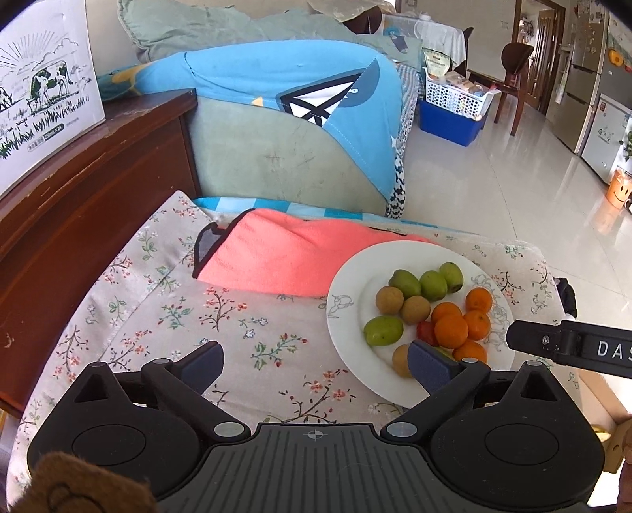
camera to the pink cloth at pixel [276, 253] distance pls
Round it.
13 in
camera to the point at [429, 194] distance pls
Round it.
43 in
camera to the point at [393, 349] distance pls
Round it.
10 in
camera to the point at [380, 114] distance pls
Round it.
13 in
